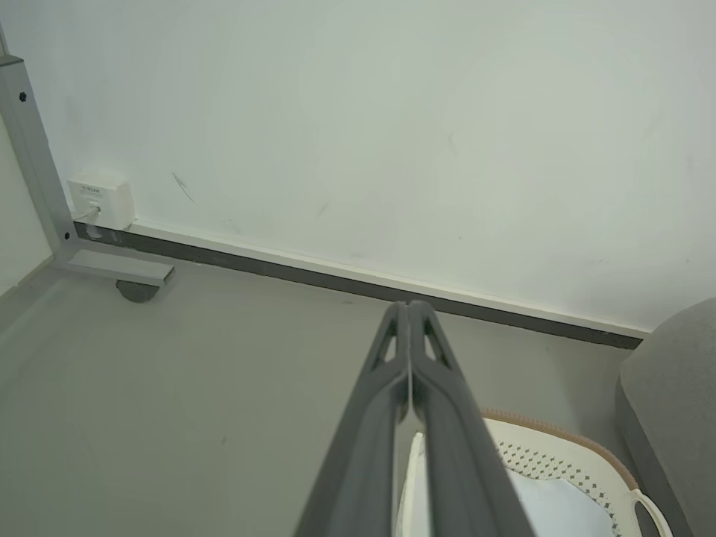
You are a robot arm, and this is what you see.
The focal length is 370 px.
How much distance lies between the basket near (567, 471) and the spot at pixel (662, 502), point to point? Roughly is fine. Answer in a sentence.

Taking depth into account, the basket near (567, 471) and the spot at pixel (662, 502) are 169 mm apart.

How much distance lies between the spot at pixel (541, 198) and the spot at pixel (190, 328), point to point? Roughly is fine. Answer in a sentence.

Taking depth into account, the spot at pixel (541, 198) and the spot at pixel (190, 328) are 690 mm apart.

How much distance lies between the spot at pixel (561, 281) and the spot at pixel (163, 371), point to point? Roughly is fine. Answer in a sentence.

Taking depth into account, the spot at pixel (561, 281) and the spot at pixel (163, 371) are 784 mm apart.

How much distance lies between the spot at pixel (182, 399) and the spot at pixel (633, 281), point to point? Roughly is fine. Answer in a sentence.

Taking depth into account, the spot at pixel (182, 399) and the spot at pixel (633, 281) are 901 mm apart.

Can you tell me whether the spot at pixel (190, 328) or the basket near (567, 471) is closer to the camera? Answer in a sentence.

Weighing the spot at pixel (190, 328) against the basket near (567, 471) for camera distance, the nearer is the basket near (567, 471).

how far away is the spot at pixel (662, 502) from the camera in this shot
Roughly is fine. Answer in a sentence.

The spot at pixel (662, 502) has a depth from the camera of 468 mm.

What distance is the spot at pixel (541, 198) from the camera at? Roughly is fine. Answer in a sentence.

The camera is separated from the spot at pixel (541, 198) by 655 mm.

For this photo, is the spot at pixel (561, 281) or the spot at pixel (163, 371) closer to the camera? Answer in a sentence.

Of the spot at pixel (163, 371) and the spot at pixel (561, 281), the one nearer the lens is the spot at pixel (163, 371).

